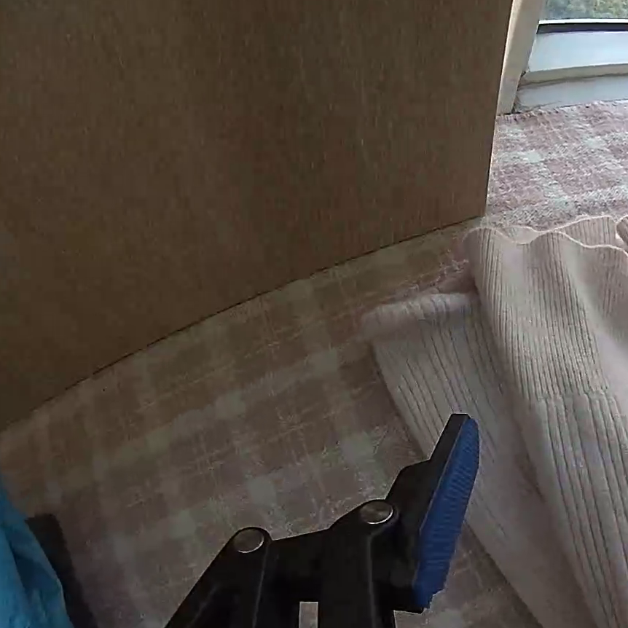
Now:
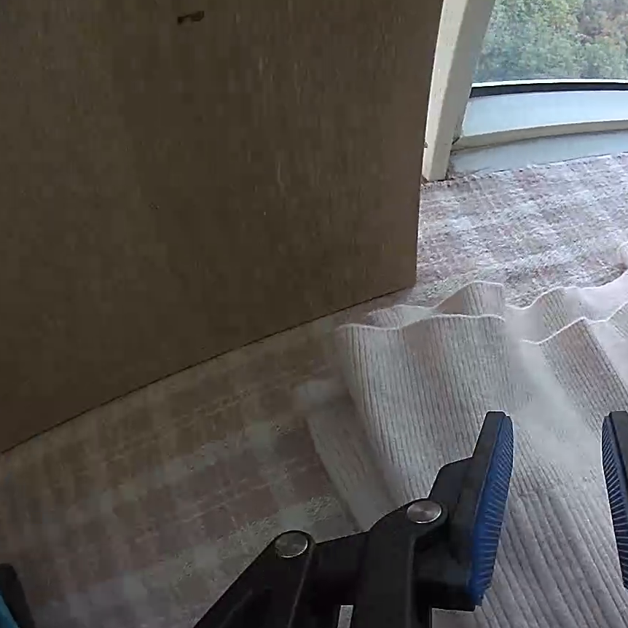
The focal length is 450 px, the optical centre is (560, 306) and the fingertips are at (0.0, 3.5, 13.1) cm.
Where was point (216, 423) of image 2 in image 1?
[277, 354]
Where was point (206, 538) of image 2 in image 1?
[263, 471]
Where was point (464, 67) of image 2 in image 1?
[533, 6]
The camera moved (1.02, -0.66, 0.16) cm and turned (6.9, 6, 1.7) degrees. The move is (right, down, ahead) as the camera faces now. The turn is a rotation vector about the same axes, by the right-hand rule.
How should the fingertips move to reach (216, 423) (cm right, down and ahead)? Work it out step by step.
Same point in image 1: (277, 354)
Lens distortion: too large to triangulate
Depth by eye ~ 13.9 cm
Right of the camera ~ -14.0 cm
Down from the camera ~ 4.8 cm
Offset = (right, down, depth) - fingertips = (-14.0, 4.8, 13.9) - (0.0, 3.5, 13.1) = (-14.0, 1.3, 0.8) cm
If I closed now, would that point be between the fingertips? no
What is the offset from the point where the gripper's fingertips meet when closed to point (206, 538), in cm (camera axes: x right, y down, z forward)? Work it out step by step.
Same point in image 1: (263, 471)
Lens distortion: too large to triangulate
Depth by eye ~ 11.4 cm
Right of the camera ~ -13.6 cm
Down from the camera ~ 8.9 cm
Offset = (right, down, depth) - fingertips = (-13.6, 8.9, 11.4) - (0.0, 3.5, 13.1) = (-13.6, 5.4, -1.7) cm
If I closed now, would that point be between the fingertips? no
